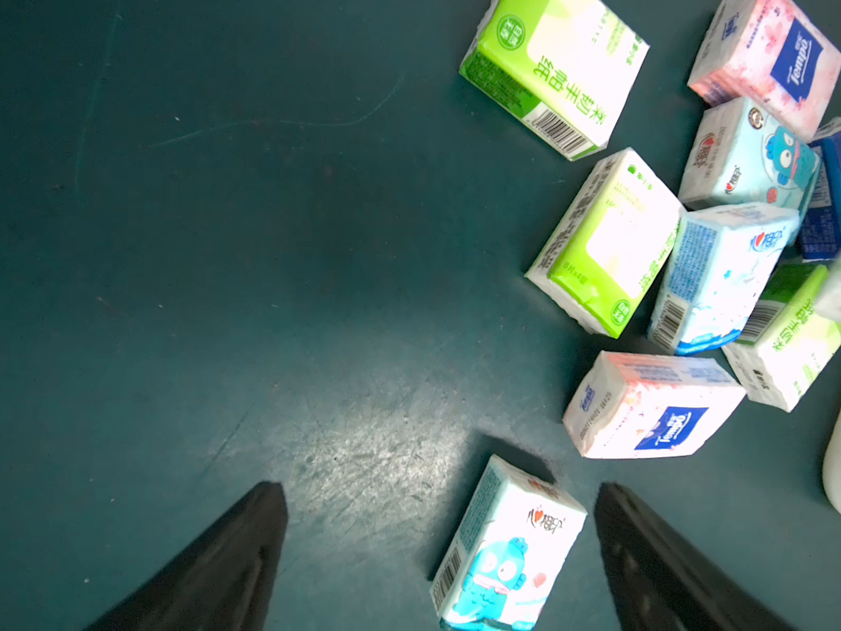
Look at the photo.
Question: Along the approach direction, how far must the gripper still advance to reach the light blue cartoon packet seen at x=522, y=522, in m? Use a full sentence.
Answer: For the fingertips to be even with the light blue cartoon packet seen at x=522, y=522, the arm must advance 0.045 metres.

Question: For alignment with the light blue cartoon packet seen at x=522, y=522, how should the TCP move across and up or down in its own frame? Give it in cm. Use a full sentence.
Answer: Aligning the claw with the light blue cartoon packet seen at x=522, y=522 in the gripper's own frame takes 3.8 centimetres right and 7.4 centimetres down.

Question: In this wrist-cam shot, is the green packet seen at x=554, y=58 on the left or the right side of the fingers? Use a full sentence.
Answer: Relative to my fingers, the green packet seen at x=554, y=58 is on my right.

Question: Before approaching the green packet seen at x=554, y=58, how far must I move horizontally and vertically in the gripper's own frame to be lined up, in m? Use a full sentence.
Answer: To center the green packet seen at x=554, y=58 on the tool axis, the gripper moves 0.048 metres right and 0.109 metres up.

